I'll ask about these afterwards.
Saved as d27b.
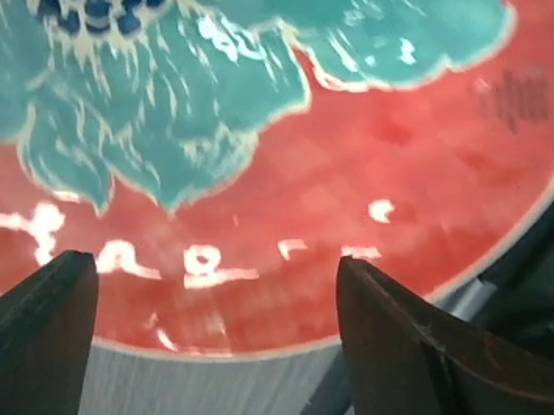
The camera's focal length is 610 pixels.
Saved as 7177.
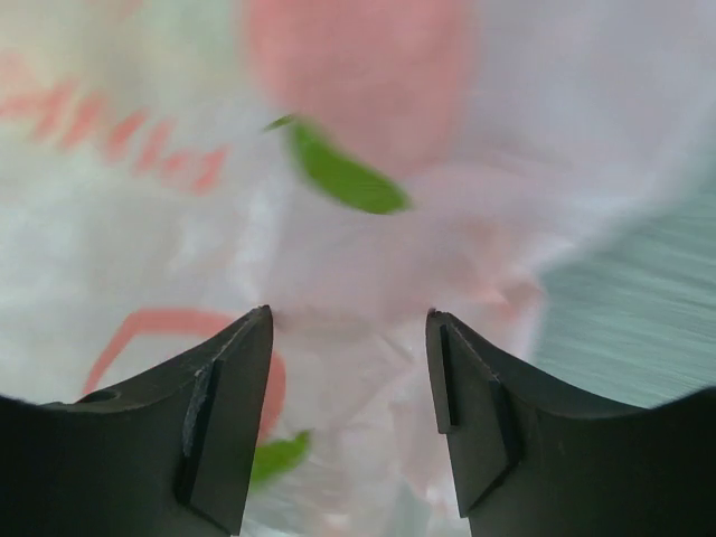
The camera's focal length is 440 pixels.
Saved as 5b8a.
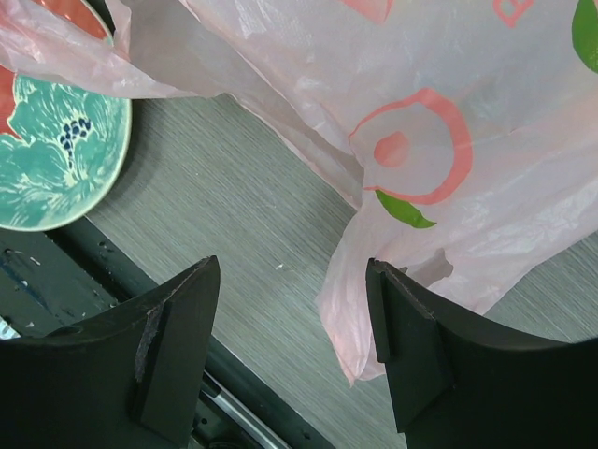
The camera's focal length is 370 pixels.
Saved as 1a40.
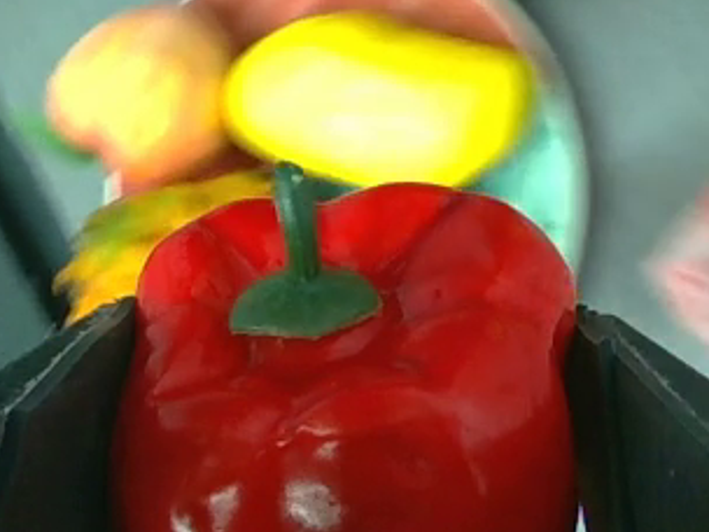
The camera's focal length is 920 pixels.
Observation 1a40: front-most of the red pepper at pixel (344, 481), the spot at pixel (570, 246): the red pepper at pixel (344, 481)
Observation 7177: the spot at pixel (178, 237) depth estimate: 9.5 inches
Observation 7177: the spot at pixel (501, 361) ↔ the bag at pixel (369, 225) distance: 5.8 inches
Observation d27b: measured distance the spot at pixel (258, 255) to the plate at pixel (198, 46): 3.4 inches
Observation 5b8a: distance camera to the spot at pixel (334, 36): 6.4 inches
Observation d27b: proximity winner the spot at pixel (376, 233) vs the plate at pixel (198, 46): the plate at pixel (198, 46)
